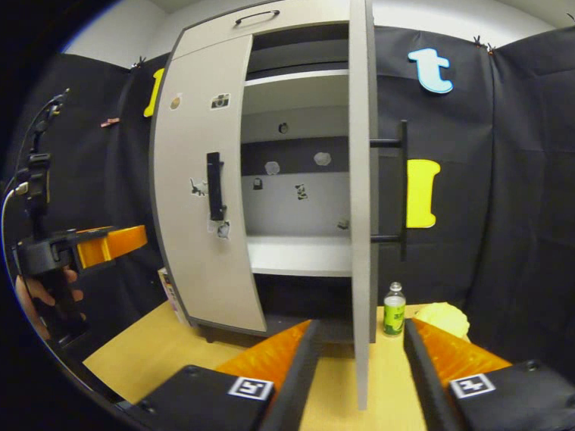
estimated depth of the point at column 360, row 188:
167 mm.
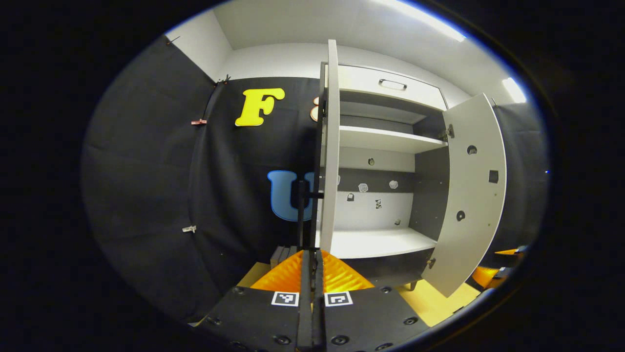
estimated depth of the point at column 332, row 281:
71 mm.
